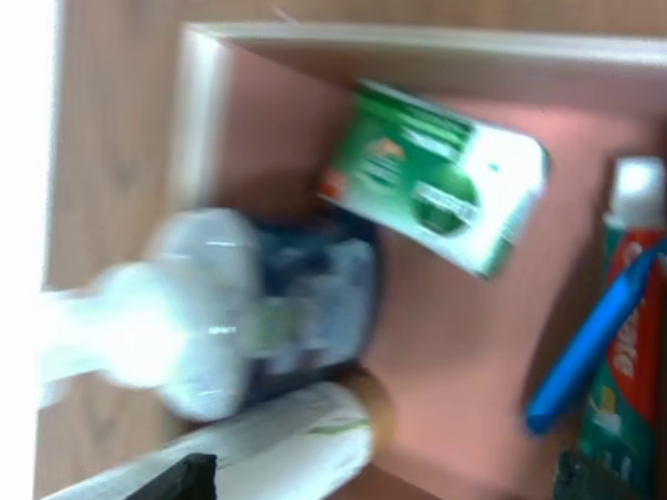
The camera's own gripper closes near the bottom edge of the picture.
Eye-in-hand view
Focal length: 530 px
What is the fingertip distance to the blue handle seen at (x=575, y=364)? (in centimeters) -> 13.7 centimeters
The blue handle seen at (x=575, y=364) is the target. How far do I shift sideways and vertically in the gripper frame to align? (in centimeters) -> right: 8.0 centimeters, down: 4.4 centimeters
